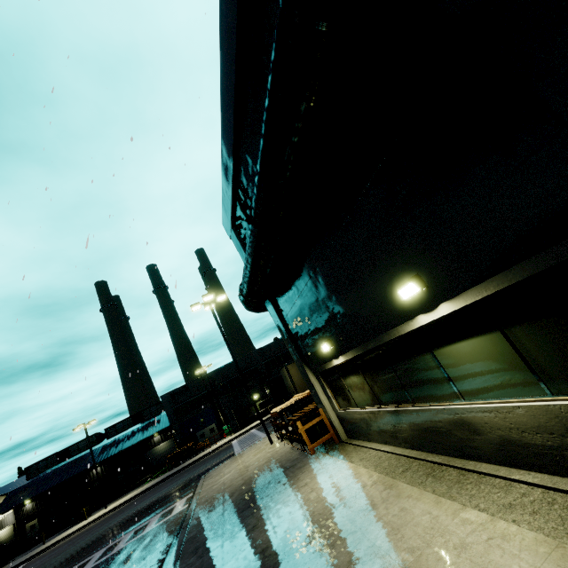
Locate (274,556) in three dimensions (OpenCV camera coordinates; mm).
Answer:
(-177, 5191, 5402)

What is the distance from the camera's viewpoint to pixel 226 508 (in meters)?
9.66

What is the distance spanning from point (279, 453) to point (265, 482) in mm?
3489

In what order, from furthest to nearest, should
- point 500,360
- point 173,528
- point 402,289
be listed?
point 173,528
point 402,289
point 500,360

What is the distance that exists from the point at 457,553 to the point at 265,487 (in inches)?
303

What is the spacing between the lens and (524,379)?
389cm

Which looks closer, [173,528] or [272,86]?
[272,86]

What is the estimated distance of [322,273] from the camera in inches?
299

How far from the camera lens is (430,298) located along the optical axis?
4656 millimetres

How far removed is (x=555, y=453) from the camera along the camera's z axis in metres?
3.76

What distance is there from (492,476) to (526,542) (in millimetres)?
1673

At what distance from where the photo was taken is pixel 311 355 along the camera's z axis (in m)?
10.6

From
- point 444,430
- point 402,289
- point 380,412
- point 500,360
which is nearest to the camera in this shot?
point 500,360

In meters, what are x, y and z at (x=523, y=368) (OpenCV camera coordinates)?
(3.25, 1.15, 3.86)

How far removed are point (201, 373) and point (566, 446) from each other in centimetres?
4836

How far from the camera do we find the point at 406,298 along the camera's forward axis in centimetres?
497

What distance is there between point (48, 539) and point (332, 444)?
160 feet

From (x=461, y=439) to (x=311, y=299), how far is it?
4.92 meters

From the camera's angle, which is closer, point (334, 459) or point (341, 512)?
point (341, 512)

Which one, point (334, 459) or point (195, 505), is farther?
point (195, 505)

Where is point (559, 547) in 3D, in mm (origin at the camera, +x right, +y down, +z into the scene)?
(2803, 2677, 2889)

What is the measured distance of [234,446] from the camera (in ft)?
89.7

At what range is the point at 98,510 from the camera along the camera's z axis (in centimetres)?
3788
